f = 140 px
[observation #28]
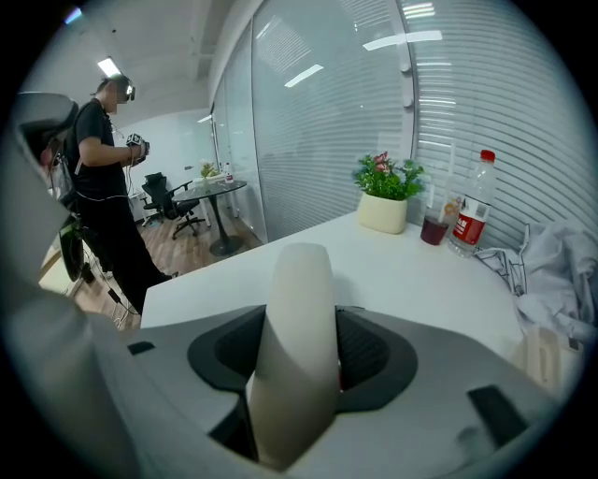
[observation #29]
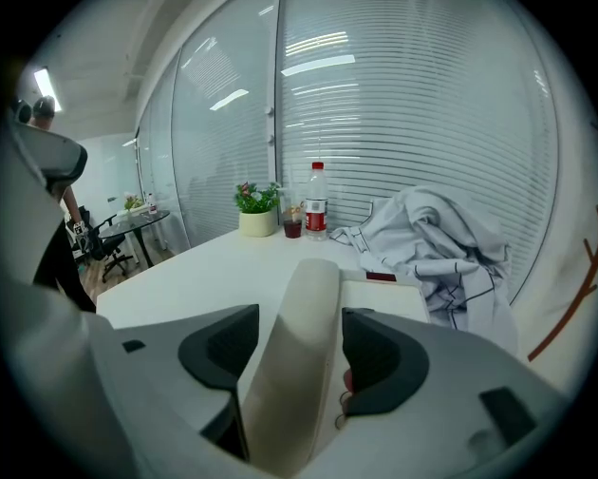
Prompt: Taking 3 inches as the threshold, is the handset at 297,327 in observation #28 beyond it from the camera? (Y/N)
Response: Y.

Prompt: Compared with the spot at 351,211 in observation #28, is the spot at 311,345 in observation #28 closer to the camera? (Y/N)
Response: Y.

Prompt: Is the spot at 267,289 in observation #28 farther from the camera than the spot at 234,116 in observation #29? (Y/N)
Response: N.

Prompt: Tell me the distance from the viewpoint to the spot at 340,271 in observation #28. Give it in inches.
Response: 8.1

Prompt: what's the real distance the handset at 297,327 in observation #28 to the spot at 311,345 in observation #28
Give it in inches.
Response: 0.6

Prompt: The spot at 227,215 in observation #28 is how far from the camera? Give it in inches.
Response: 101.3

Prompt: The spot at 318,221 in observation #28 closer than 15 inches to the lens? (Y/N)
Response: N.

